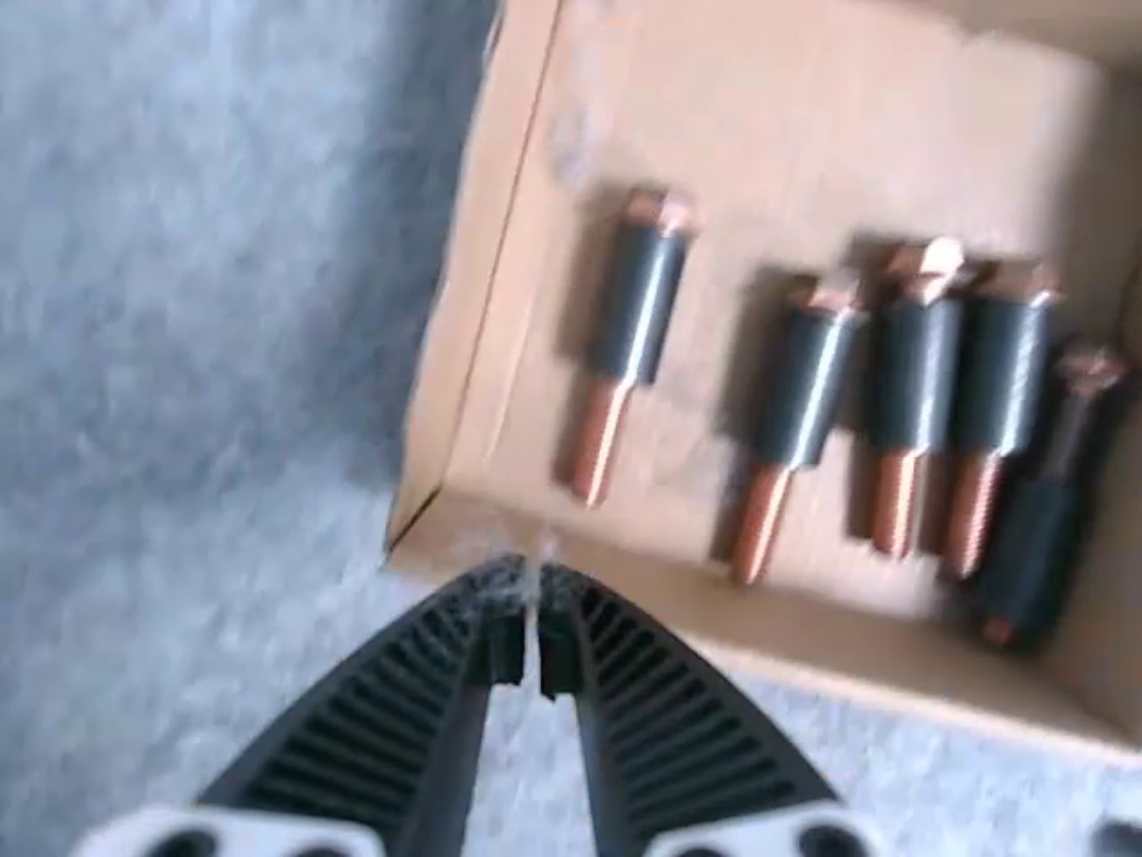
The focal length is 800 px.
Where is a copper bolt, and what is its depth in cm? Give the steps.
Location: (609, 397)
Endpoints: (583, 501), (613, 380)
Size in pixels = sqrt((613 - 583)**2 + (501 - 380)**2) = 125 px
True size ~ 3.1 cm
Distance from the camera = focal length * true size / size in pixels = 800 * 3.1 / 125 = 19.8 cm
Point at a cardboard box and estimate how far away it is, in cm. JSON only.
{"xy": [823, 125], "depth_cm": 19.5}
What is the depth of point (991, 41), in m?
0.195
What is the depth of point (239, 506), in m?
0.201
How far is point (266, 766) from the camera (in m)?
0.082
